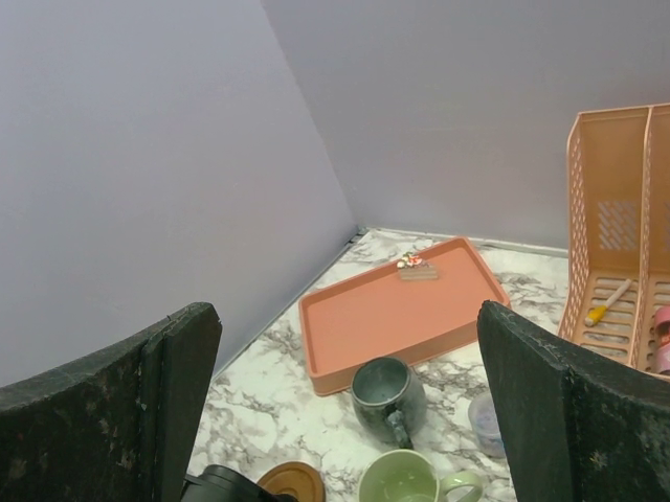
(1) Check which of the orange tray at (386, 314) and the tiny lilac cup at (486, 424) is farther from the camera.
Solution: The orange tray is further.
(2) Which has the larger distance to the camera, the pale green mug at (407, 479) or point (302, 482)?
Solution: The farther one is point (302, 482).
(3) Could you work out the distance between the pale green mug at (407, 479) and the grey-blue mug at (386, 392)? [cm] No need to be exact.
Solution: They're about 11 centimetres apart.
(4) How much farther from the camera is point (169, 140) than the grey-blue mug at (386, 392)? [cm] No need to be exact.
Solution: By about 20 centimetres.
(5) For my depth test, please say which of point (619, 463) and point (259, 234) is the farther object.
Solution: Probably point (259, 234).
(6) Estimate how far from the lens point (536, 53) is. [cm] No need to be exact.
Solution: About 61 centimetres.
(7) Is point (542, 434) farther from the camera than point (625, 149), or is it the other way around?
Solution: That would be point (625, 149).
